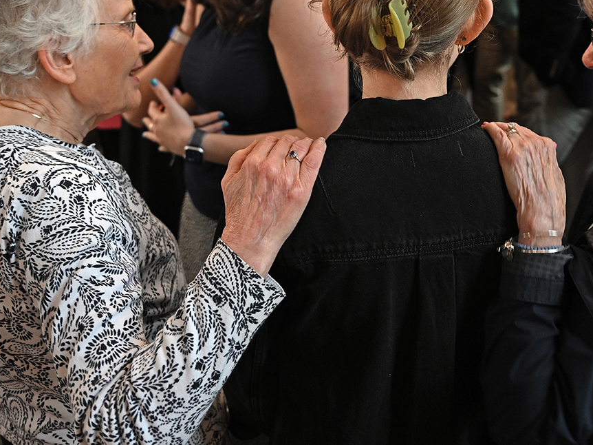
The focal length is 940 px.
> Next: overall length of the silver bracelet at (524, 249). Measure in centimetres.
8
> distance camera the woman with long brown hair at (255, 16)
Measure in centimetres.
151
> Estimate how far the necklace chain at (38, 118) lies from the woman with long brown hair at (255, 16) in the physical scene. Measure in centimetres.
40
